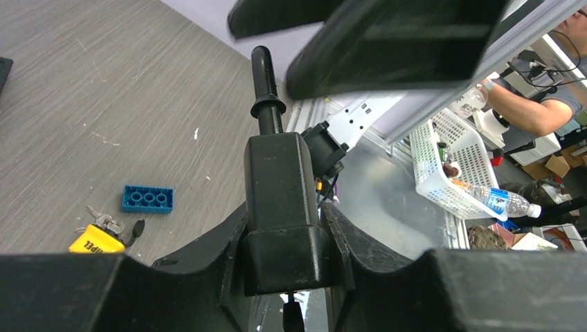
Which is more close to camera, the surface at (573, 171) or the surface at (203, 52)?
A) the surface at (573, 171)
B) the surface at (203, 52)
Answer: B)
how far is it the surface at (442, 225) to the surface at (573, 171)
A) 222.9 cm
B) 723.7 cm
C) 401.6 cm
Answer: C)
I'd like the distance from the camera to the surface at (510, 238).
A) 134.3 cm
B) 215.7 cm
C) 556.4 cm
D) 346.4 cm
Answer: B)
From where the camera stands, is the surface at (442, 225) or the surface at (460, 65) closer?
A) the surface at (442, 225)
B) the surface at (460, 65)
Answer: B)
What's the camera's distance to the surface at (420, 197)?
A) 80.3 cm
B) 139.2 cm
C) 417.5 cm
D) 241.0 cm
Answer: A)
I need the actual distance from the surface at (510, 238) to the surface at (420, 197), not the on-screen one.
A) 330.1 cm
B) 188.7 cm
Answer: B)
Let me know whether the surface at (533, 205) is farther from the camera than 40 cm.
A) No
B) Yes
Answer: B)
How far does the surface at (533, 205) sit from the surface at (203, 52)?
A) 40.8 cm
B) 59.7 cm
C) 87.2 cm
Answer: C)
